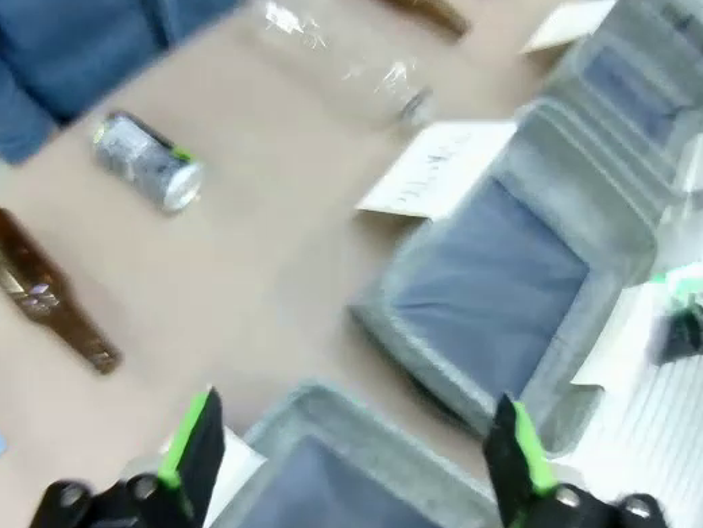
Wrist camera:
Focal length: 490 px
**Question:** Pixel (107, 228) — depth?
A. 118 mm
B. 181 mm
C. 279 mm
D. 428 mm
**Answer:** D

**Question:** Pixel (51, 78) — depth?
A. 241 mm
B. 64 mm
C. 125 mm
D. 468 mm
**Answer:** D

**Question:** Pixel (598, 345) — depth?
A. 435 mm
B. 267 mm
**Answer:** A

**Question:** Pixel (97, 164) — depth?
A. 896 mm
B. 447 mm
C. 633 mm
D. 316 mm
**Answer:** B

**Question:** Pixel (88, 232) — depth?
A. 202 mm
B. 1854 mm
C. 423 mm
D. 886 mm
**Answer:** C

**Question:** Pixel (248, 513) — depth?
A. 1160 mm
B. 208 mm
C. 654 mm
D. 368 mm
**Answer:** D

**Question:** Range to pixel (576, 409)?
A. 208 mm
B. 396 mm
**Answer:** B

